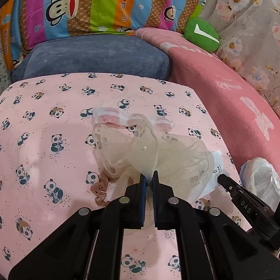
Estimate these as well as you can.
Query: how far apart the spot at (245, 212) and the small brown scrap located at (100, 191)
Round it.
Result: Around 20 cm.
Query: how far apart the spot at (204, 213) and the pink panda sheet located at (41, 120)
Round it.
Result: Around 30 cm.
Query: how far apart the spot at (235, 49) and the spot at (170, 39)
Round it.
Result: Around 60 cm.
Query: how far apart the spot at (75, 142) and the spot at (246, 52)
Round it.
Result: Around 125 cm.
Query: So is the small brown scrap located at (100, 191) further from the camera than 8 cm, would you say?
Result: yes
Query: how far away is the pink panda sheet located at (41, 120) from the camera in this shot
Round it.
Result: It's roughly 21 cm from the lens.
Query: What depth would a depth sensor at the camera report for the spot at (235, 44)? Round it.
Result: About 65 cm from the camera.
